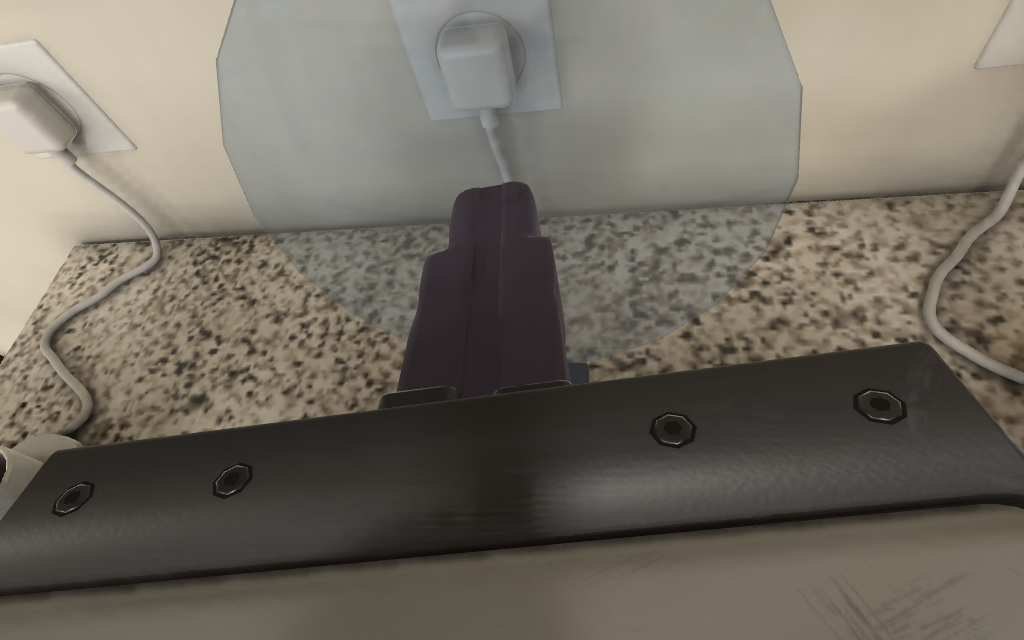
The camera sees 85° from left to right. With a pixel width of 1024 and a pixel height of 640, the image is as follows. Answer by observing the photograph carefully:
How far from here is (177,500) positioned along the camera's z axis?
0.213 ft

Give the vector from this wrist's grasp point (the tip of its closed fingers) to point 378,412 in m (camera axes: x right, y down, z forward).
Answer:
(-0.013, 0.039, -0.080)

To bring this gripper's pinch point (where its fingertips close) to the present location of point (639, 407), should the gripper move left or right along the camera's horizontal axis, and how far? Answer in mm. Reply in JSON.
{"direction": "right", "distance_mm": 18}

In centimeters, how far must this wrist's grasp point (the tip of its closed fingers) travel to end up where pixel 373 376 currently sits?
24.3

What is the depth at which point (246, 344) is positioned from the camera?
1.315ft

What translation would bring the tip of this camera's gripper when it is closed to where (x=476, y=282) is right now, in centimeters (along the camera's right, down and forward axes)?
(-0.4, 2.0, -3.9)

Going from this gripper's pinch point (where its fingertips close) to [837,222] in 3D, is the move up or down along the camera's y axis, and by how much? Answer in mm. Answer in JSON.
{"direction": "up", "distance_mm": 37}

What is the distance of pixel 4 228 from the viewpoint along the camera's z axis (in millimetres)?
492

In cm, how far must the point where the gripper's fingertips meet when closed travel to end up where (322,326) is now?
28.1

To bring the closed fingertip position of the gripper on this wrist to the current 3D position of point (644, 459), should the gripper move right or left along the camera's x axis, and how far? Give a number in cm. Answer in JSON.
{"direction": "right", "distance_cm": 1.7}

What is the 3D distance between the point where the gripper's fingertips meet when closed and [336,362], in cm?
26.2

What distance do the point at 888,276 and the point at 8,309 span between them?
2.731 feet

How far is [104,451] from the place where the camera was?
2.89 inches

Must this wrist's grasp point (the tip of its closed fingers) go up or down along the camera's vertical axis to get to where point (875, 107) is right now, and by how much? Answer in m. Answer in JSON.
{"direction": "up", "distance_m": 0.094}

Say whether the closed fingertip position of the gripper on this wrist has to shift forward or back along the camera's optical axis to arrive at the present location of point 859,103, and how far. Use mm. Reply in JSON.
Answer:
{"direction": "forward", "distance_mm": 171}

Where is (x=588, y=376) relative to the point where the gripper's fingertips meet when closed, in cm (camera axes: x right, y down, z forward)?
(3.4, 5.0, 7.7)

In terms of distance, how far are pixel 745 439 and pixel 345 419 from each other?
0.046 meters

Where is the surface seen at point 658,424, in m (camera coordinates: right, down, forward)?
(0.016, 0.011, 0.060)

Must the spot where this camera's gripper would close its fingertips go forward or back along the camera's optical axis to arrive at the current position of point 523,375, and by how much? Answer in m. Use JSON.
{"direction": "back", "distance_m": 0.063}
